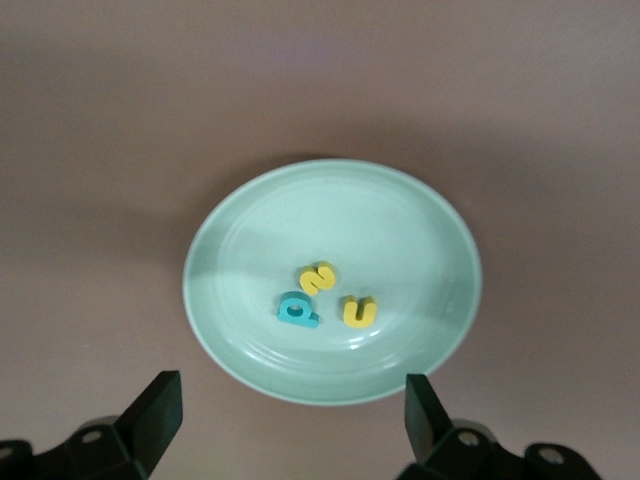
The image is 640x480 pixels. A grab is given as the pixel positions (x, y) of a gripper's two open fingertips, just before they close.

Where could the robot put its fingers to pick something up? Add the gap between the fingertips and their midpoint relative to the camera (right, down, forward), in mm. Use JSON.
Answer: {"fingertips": [[329, 313], [391, 304]], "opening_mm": 47, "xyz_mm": [28, 50, 291]}

